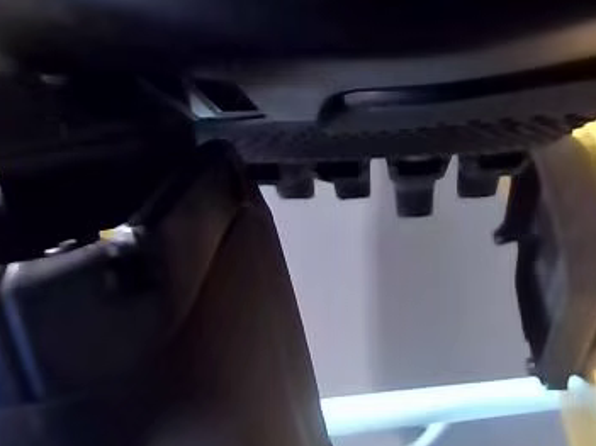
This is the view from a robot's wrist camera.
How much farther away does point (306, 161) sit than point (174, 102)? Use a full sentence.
Relative to the camera, point (306, 161) is deeper than point (174, 102) by 30 millimeters.

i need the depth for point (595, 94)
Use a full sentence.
Point (595, 94) lies at roughly 64 millimeters from the camera.

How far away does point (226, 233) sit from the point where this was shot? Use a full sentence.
In this image, the depth of point (226, 233) is roughly 68 millimeters.

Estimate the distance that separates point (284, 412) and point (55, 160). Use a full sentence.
Between point (284, 412) and point (55, 160), the distance is 45 millimeters.

